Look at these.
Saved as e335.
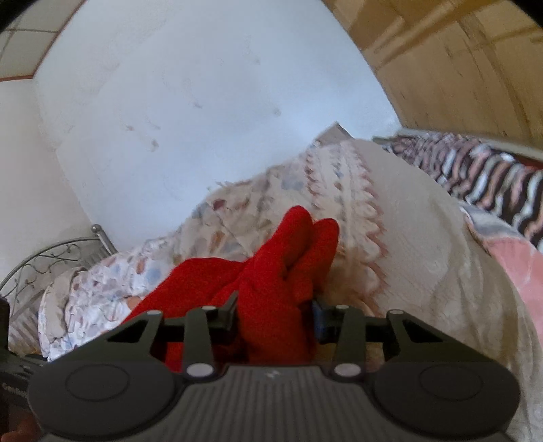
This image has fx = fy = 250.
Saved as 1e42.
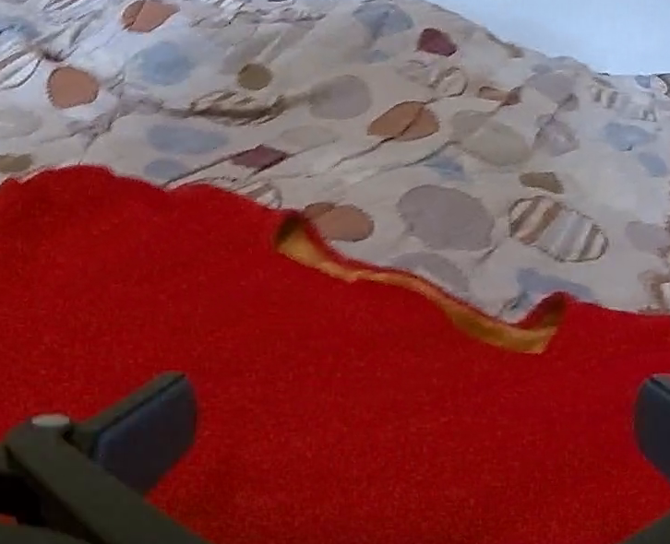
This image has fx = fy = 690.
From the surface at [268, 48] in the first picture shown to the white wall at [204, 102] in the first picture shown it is 0.506 meters.
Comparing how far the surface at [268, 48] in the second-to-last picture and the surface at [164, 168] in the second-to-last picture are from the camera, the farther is the surface at [164, 168] in the second-to-last picture.
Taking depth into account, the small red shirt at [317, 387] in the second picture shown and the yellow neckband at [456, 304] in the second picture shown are 0.105 meters apart.
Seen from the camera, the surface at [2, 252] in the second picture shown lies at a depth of 0.313 meters.
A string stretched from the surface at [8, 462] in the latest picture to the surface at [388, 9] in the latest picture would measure 0.703 meters.
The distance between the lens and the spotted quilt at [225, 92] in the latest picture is 0.627 meters.
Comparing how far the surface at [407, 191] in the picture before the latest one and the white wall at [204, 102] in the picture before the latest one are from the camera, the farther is the white wall at [204, 102] in the picture before the latest one.
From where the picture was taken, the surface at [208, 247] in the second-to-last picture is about 0.604 meters away.
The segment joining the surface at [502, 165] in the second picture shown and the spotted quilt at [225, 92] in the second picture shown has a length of 0.267 meters.
